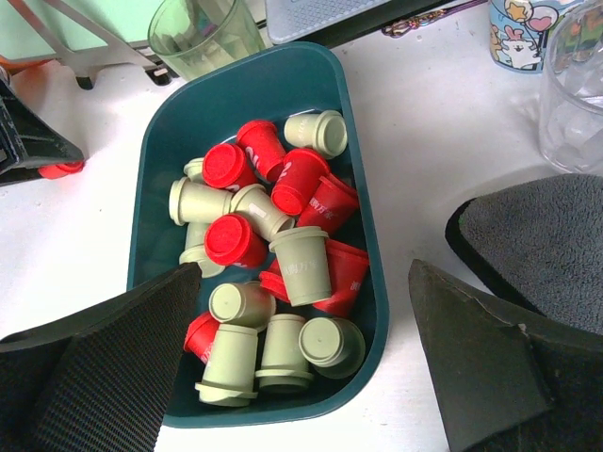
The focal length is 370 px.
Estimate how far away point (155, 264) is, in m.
0.265
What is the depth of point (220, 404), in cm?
20.3
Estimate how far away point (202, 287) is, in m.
0.290
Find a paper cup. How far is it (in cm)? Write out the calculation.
Position in the image: (298, 247)
Edge pixels: (295, 229), (313, 302)
Span in pixels = √((313 − 295)² + (302 − 229)²) = 75 px
Real span ≈ 4.3 cm
Depth = focal length × real span ÷ span in pixels = 370 × 4.3 ÷ 75 = 21.2 cm
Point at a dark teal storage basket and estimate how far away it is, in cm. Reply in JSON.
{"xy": [289, 79], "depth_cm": 28.6}
